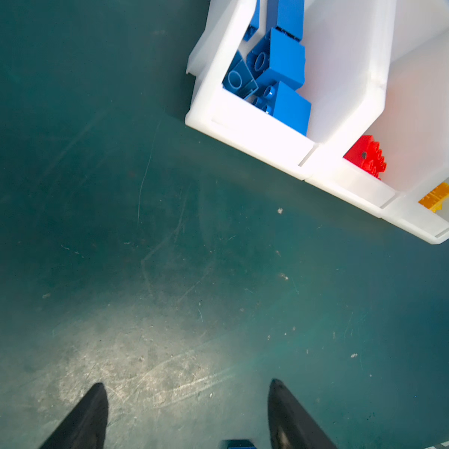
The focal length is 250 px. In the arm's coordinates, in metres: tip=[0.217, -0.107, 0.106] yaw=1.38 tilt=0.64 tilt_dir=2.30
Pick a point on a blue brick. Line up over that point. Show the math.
Blue brick: pixel (277, 57)
Spot straight below the gripper: (129, 318)
Offset right in the picture ≈ 0.111 m
Offset up in the picture ≈ 0.191 m
Picture right, in the arm's axes = (cos(yaw), sin(yaw)) = (cos(1.38), sin(1.38)) = (0.190, 0.982)
Picture up, in the arm's axes = (-sin(yaw), cos(yaw)) = (-0.982, 0.190)
Move = offset right × picture right + offset up × picture up = 0.111 × (0.190, 0.982) + 0.191 × (-0.982, 0.190) = (-0.166, 0.145) m
Target = tip + move = (0.217, -0.107) + (-0.166, 0.145) = (0.051, 0.038) m
Length of the move = √((-0.166)² + 0.145²) = 0.220 m
Lined up to begin with (within 0.02 m)? 0.220 ≥ 0.02, so no
